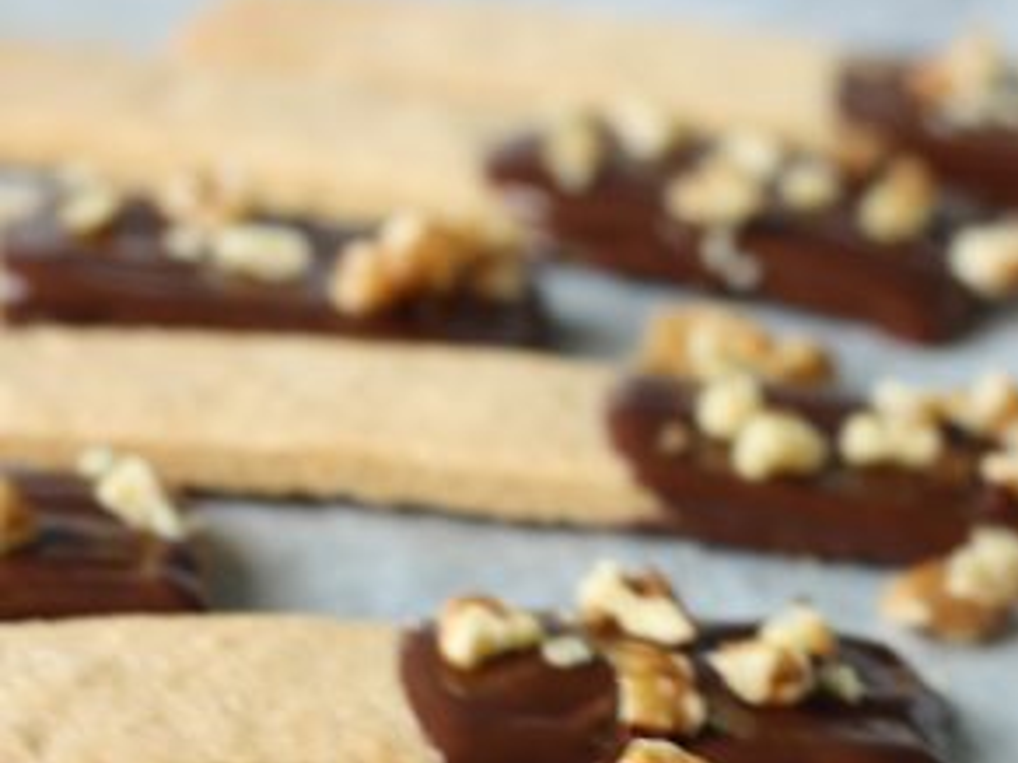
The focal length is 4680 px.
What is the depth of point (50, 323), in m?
0.359
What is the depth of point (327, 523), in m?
0.340
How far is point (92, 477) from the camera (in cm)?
33.1
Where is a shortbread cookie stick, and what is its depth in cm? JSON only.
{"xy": [519, 57], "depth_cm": 42.8}
